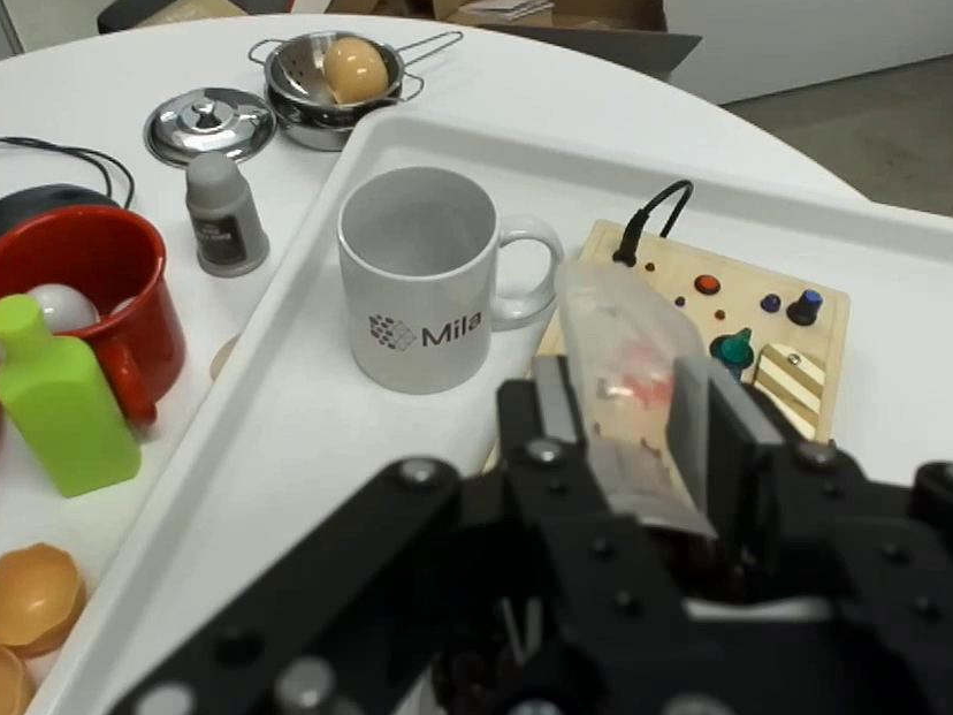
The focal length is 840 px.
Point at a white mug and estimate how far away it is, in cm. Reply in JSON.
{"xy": [421, 286], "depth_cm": 39.6}
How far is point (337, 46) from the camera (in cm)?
62.5
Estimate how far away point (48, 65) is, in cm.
67.4
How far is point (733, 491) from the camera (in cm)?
14.2
